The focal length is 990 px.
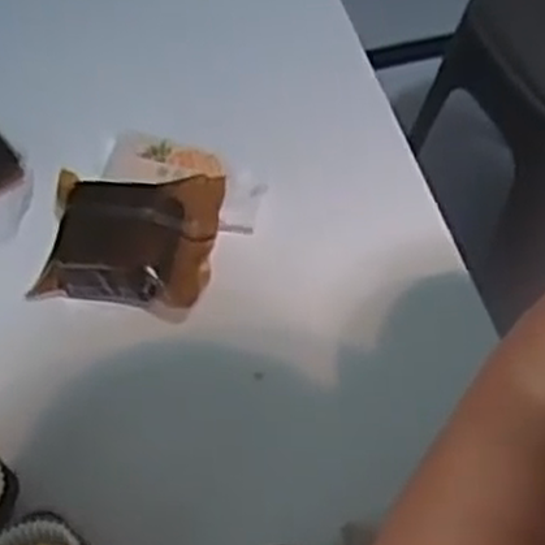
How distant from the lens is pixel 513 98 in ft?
3.792

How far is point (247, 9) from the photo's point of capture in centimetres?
150.9

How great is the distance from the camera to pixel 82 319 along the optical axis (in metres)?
0.610

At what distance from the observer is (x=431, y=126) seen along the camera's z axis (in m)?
1.260

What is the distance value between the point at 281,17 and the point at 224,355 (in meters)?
1.051

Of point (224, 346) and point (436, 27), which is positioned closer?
point (224, 346)

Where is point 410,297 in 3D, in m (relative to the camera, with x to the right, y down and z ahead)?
(0.085, 0.016, 0.625)

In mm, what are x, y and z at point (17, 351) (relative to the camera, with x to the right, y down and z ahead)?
(-155, 48, 592)

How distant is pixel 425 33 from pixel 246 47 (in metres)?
0.317

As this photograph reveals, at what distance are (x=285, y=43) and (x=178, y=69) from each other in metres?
0.172

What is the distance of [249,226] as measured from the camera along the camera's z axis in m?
0.650

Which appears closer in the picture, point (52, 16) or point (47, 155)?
point (52, 16)

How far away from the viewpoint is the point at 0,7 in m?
1.390

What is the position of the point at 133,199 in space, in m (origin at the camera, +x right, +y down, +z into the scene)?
(-0.085, -0.044, 0.606)

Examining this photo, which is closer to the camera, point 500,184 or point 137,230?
point 137,230

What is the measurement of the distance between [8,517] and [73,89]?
1.091 m

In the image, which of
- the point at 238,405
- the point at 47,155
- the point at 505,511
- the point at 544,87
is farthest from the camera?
the point at 47,155

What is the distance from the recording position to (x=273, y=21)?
1.554 metres

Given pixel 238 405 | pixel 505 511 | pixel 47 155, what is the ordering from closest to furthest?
pixel 505 511, pixel 238 405, pixel 47 155

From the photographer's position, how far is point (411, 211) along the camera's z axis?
0.678 meters

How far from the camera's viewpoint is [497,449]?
35.2 cm

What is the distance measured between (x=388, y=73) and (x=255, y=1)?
306 mm

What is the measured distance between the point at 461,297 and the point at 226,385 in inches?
6.18
